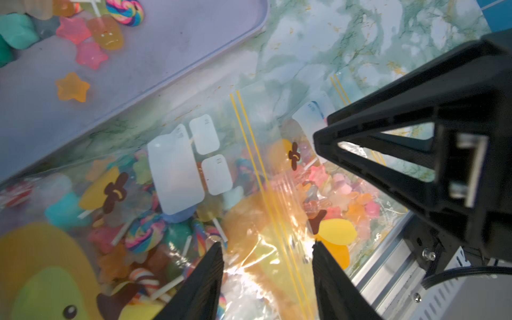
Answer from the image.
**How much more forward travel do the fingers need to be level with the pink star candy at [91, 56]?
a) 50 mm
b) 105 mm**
b

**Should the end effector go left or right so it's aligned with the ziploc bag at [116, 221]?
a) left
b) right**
a

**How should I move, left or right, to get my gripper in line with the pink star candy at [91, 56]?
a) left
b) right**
a

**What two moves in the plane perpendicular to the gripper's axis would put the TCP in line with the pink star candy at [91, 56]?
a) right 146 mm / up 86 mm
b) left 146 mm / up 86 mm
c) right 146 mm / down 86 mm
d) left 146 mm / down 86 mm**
b

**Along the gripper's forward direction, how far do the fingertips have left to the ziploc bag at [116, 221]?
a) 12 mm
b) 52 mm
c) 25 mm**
c

